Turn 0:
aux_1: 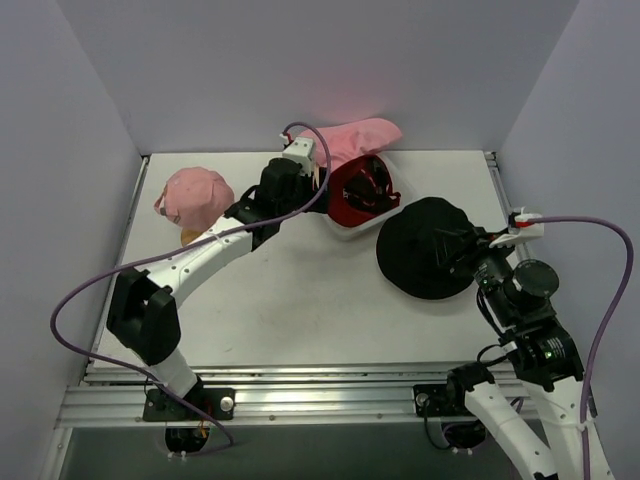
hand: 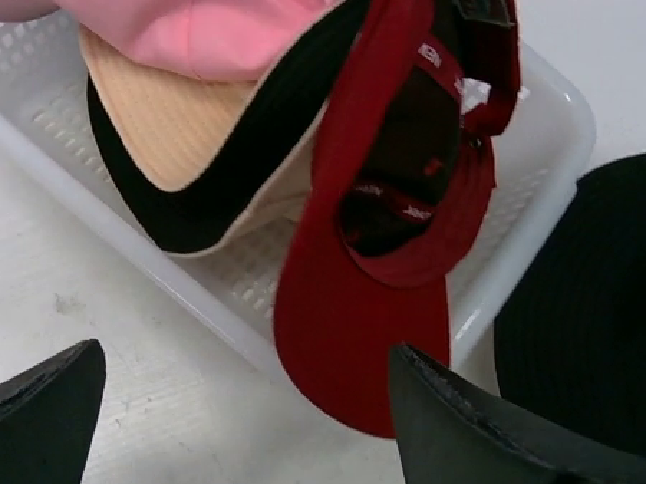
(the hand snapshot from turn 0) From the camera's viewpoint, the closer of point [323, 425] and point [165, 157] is point [165, 157].
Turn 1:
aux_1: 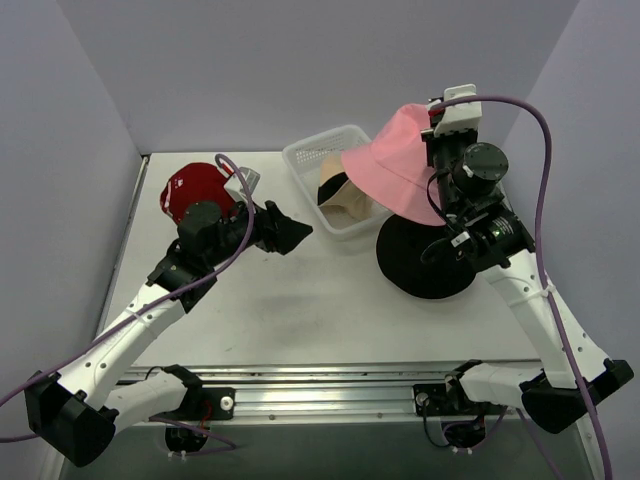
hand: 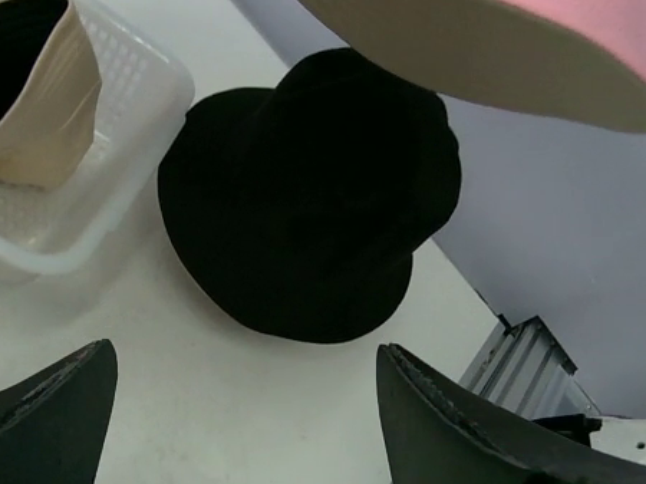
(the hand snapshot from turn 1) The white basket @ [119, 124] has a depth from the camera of 53.5 cm.
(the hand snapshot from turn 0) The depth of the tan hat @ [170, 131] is 30.2 cm.
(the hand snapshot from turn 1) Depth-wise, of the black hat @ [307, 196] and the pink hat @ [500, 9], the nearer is the pink hat.
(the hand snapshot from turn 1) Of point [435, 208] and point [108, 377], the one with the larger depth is point [435, 208].
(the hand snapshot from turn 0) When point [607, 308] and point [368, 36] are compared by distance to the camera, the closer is point [368, 36].
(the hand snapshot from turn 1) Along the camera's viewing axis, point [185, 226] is 44.8 cm out.
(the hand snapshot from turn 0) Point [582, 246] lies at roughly 33.3 cm from the camera.
